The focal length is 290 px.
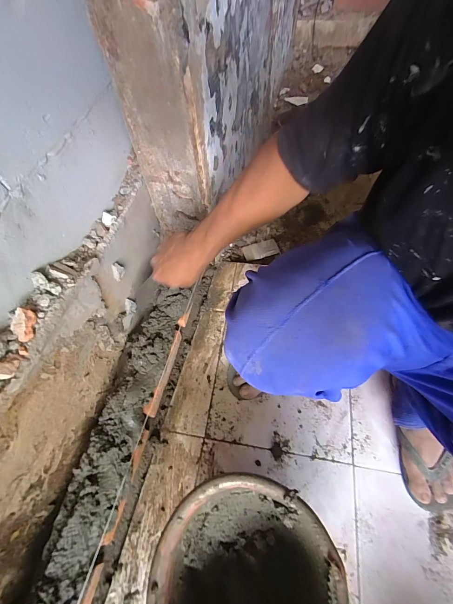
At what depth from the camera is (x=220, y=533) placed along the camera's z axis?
0.459m

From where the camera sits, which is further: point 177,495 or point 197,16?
point 177,495

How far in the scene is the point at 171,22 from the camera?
0.376m

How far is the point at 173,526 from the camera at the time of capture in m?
0.403

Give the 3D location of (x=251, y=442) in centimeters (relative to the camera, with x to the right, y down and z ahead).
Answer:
(5.3, 29.2, 59.7)

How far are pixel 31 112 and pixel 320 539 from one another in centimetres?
67.7

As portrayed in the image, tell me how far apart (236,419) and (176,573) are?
26.5cm

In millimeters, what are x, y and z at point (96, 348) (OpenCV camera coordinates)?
(-245, 88, 537)

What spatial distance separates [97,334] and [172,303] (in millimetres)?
168

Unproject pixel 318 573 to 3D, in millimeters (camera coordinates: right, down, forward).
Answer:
(125, 369, 389)

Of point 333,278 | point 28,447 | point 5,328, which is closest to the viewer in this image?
point 333,278

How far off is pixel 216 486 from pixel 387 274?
37.9 centimetres

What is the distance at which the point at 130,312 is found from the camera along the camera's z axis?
0.632 metres

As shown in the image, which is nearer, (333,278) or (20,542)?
(333,278)

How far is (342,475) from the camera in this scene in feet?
1.828

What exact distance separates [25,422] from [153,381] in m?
0.225

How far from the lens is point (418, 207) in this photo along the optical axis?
232mm

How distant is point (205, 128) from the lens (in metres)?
0.519

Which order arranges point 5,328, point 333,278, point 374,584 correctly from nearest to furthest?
point 333,278 < point 5,328 < point 374,584

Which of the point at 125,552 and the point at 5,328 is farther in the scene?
the point at 125,552

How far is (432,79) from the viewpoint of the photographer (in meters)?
0.177

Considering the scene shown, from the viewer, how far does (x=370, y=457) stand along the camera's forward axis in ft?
1.871

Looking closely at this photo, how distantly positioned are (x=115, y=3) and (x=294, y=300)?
18.13 inches
